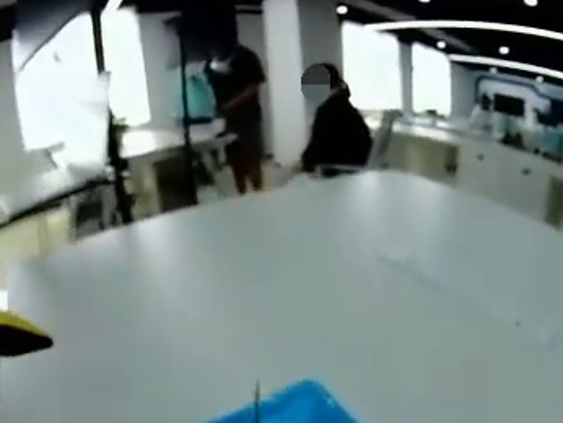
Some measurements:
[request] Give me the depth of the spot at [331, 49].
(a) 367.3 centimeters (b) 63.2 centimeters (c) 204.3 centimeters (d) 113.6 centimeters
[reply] a
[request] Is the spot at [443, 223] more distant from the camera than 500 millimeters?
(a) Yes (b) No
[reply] a
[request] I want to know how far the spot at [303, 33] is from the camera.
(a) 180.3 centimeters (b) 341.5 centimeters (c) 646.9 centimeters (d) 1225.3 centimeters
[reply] b
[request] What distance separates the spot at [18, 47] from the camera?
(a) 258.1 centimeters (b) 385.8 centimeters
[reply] a
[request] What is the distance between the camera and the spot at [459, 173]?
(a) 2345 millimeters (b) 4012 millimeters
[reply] a
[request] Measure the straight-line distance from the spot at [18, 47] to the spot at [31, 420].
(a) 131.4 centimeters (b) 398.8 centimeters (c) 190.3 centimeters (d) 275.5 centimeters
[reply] b
